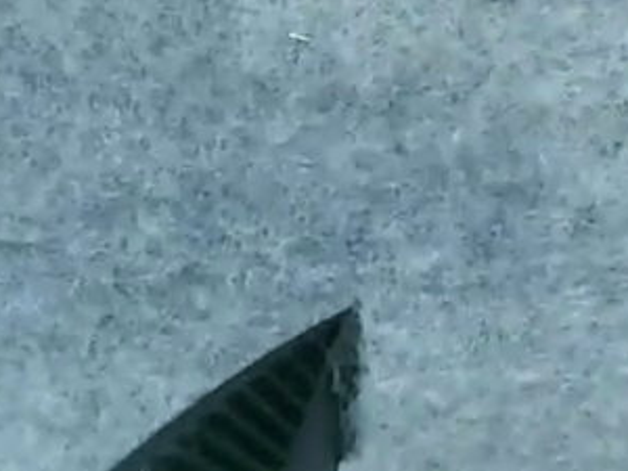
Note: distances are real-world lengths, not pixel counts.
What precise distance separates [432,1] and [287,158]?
0.033 m

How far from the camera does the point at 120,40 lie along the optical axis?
0.493ft

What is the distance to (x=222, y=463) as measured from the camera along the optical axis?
10.1 centimetres

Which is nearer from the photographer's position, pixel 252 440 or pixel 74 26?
pixel 252 440

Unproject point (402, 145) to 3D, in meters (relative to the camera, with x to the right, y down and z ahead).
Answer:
(0.014, -0.014, 0.144)

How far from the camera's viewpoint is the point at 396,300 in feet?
0.477

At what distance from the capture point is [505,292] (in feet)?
0.469

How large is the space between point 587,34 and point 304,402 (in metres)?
0.071

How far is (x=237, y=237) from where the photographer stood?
0.488 feet

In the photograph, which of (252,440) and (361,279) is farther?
(361,279)

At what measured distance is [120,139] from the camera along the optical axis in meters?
0.151

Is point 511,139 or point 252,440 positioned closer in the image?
point 252,440

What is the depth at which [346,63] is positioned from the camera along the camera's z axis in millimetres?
145

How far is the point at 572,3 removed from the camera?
139 millimetres

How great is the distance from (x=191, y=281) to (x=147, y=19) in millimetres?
42

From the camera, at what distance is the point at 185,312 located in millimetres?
150

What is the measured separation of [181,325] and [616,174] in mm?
71

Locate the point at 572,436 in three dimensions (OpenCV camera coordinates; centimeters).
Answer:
(3.9, 3.1, 14.2)

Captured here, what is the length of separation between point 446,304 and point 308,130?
3.4 centimetres

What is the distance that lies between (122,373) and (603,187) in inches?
3.15

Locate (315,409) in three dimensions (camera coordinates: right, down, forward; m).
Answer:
(0.000, 0.021, 0.116)
